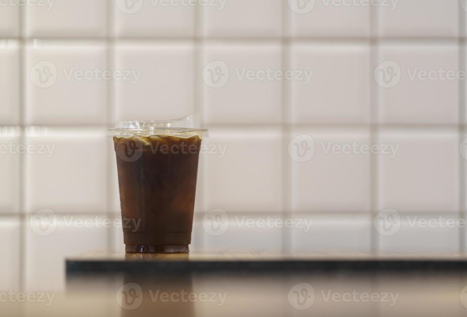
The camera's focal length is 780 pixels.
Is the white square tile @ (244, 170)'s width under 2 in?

no

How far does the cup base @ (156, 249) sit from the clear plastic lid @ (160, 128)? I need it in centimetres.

11.4 cm

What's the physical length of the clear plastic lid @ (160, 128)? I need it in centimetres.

9.4 cm

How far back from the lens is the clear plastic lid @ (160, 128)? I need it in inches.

29.1 in

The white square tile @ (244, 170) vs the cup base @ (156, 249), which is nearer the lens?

the cup base

